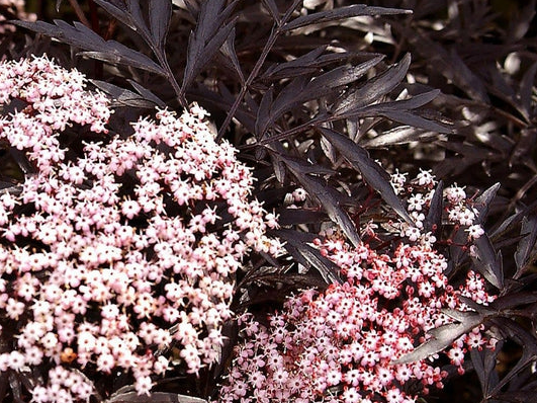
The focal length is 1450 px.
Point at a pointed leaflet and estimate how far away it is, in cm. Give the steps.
Position in the image: (93, 44)
Opposite edges: (16, 21), (164, 70)
Span in the image = √((164 − 16)² + (70 − 21)²) = 156 px
True span ≈ 6.4 cm
Distance from the camera = focal length × true span / span in the image = 1450 × 6.4 / 156 = 59.5 cm
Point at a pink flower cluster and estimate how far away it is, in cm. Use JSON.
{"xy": [59, 231], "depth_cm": 54.3}
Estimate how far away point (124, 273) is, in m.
0.54
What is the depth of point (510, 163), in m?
0.75
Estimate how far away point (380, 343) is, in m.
0.57
